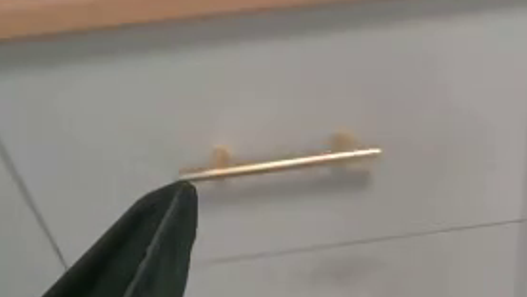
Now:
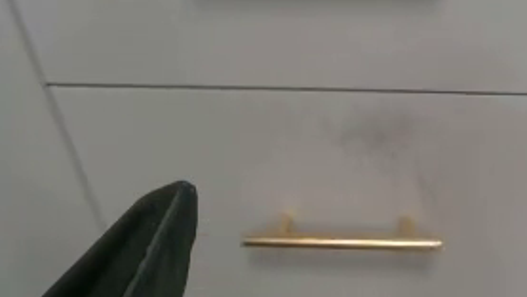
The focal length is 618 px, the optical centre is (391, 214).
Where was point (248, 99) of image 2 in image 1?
[239, 268]
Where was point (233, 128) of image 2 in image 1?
[229, 288]
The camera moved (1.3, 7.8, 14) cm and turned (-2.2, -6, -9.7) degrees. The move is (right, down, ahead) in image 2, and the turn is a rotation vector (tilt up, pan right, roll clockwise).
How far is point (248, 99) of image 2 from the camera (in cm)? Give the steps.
In image 1: (239, 268)
Lens distortion: small
With the camera's turn undone = (239, 268) rotated by (2.2, 6, 9.7) degrees = (301, 223)
Shift in y = 223 − 99 = 124 px
Pixels from centre = 223 − 214 = 9 px
Depth = (focal length × move down − pixels from centre × move ahead) / shift = (618 × 7.8 − 9 × 14) / 124 = (4820.4 − 126) / 124 = 4694.4 / 124 = 37.9 cm
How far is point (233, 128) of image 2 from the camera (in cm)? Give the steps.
In image 1: (229, 288)
Lens distortion: small
With the camera's turn undone = (229, 288) rotated by (2.2, 6, 9.7) degrees = (289, 241)
Shift in y = 241 − 128 = 113 px
Pixels from centre = 241 − 214 = 27 px
Depth = (focal length × move down − pixels from centre × move ahead) / shift = (618 × 7.8 − 27 × 14) / 113 = (4820.4 − 378) / 113 = 4442.4 / 113 = 39.3 cm
